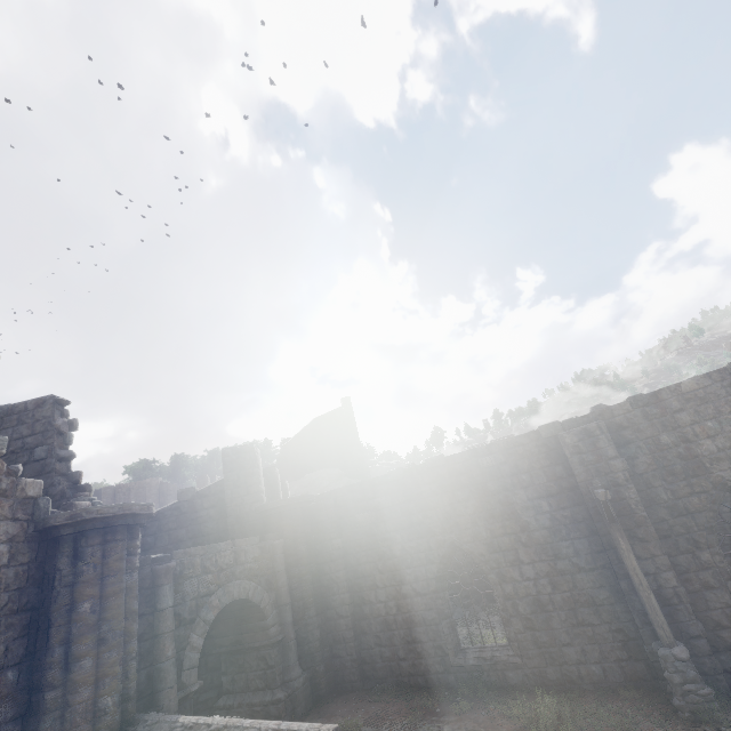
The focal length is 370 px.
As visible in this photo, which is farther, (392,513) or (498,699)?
(392,513)

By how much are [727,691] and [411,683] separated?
7901mm

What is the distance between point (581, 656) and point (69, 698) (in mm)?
11777

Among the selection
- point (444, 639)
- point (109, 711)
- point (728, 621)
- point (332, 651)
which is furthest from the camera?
point (332, 651)

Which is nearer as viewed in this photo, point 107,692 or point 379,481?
point 107,692

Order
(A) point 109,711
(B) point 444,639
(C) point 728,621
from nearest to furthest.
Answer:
(A) point 109,711 → (C) point 728,621 → (B) point 444,639

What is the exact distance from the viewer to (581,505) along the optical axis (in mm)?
10750

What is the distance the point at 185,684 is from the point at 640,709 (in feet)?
34.3

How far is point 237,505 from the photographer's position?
14.3 m

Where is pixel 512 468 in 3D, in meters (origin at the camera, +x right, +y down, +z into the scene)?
(4.74, 3.34, 11.80)

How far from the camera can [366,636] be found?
492 inches

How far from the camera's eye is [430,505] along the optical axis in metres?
12.7

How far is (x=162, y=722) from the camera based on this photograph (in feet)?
21.6

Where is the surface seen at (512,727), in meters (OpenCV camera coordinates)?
(3.45, 8.51, 8.60)

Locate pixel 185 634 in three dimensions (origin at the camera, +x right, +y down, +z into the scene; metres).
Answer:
(-4.43, 6.63, 9.01)

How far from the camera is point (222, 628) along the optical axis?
11852 mm

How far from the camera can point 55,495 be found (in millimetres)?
9922

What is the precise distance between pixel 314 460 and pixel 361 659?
118 ft

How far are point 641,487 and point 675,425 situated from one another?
197 centimetres

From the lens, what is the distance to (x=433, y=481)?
12.9m

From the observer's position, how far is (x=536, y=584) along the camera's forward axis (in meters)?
10.7

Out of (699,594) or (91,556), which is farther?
(699,594)

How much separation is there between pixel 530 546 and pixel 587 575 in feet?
5.02
